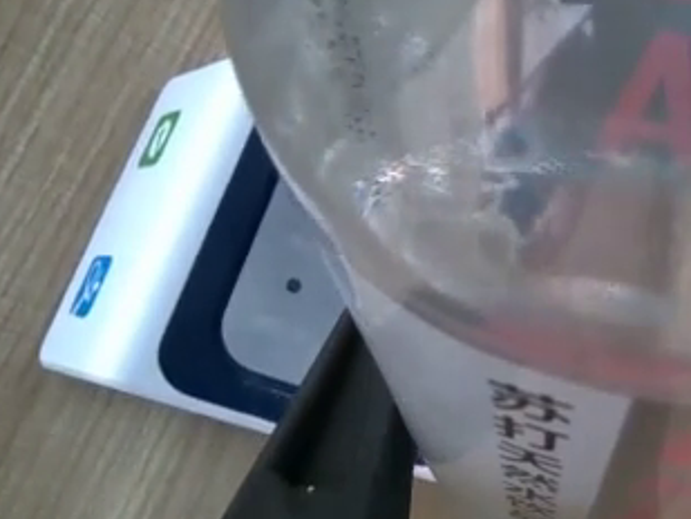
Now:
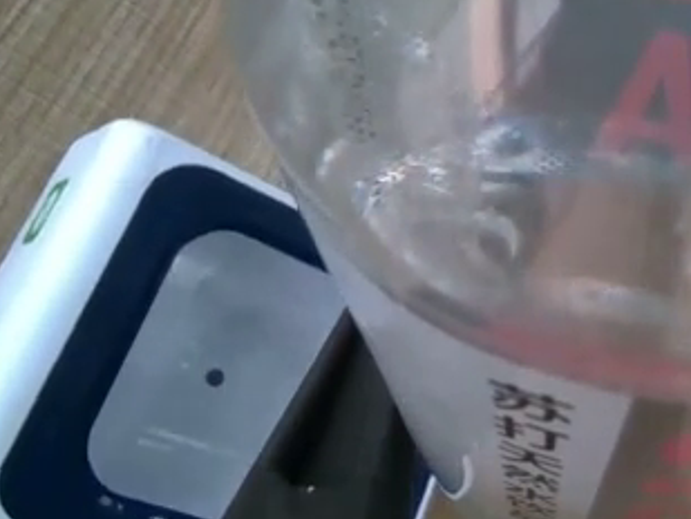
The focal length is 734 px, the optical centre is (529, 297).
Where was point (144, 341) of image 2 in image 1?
[258, 247]
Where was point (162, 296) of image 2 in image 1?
[270, 211]
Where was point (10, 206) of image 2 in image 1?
[116, 137]
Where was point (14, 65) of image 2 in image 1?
[114, 12]
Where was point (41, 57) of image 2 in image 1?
[135, 4]
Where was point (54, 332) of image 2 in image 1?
[191, 238]
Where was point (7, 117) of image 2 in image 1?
[111, 58]
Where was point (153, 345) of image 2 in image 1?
[265, 251]
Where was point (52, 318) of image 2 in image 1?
[189, 227]
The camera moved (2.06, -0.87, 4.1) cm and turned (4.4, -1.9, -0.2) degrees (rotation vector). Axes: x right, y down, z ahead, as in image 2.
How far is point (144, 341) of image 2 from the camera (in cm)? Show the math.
In image 1: (258, 247)
Lens distortion: small
Without the rotation = (258, 247) rotated by (-4.4, 1.9, 0.2) degrees = (286, 303)
Disparity in x = 286 - 144 = 142 px
Pixels from centre = 286 - 529 = -243 px
Depth = (focal length * move right - pixels from centre * move ahead) / disparity = (734 * 2.06 - (-243) * 4.1) / 142 = (1512.04 - (-996.3)) / 142 = 2508.34 / 142 = 17.7 cm
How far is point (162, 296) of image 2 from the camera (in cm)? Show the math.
In image 1: (270, 211)
Lens distortion: small
Without the rotation = (270, 211) rotated by (-4.4, 1.9, 0.2) degrees = (299, 268)
Disparity in x = 299 - 162 = 137 px
Pixels from centre = 299 - 529 = -230 px
Depth = (focal length * move right - pixels from centre * move ahead) / disparity = (734 * 2.06 - (-230) * 4.1) / 137 = (1512.04 - (-943)) / 137 = 2455.04 / 137 = 17.9 cm
